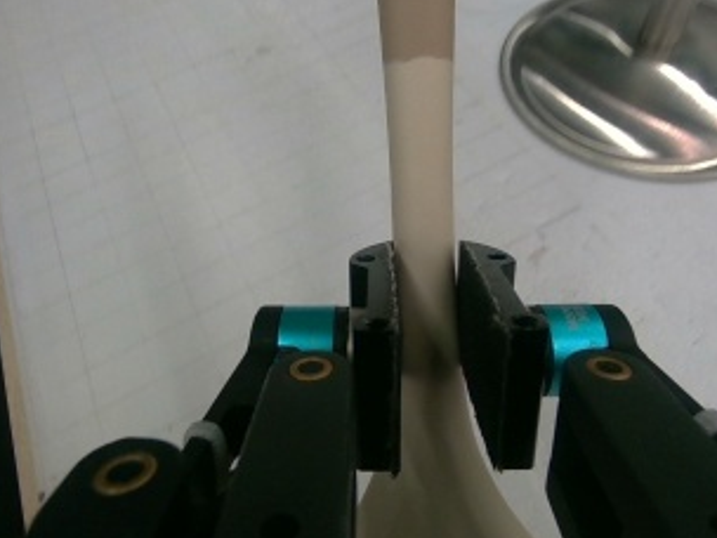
From the camera's point of view, is point x=512, y=64 or point x=45, y=475 farther away? Point x=512, y=64
Which has the larger depth value, point x=79, y=390 or point x=463, y=100? Point x=463, y=100
Straight-line distance, point x=463, y=100 to point x=512, y=64 in inches? 1.4 inches
Point x=626, y=173 or point x=409, y=147, which one's closer? Point x=409, y=147
What's the camera's distance to point x=689, y=208 in inches? 8.4 inches
Not the pixel distance, the real one: how far is point x=45, y=475 from point x=409, y=147 in inches? 7.2 inches
So how far is point x=626, y=173 from point x=689, y=208 in inches? 1.2 inches
